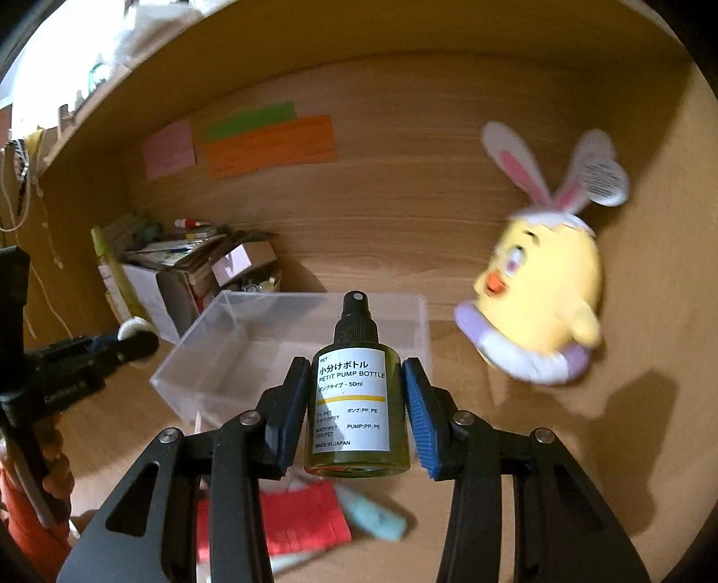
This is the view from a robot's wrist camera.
Give me the depth of the point at 375,128. No need to be exact. -> about 11 inches
So how far away from us is the small green pump bottle at pixel 357,403 in this picture? No need to be exact. -> about 4 inches
From the camera, how far is the point at 264,90? No need to be exact. -> about 11 inches
Camera distance of the point at 153,216? No need to be exact. -> about 17 inches
Identify the one closer to the camera: the point at 527,341 or the point at 277,145. -> the point at 527,341
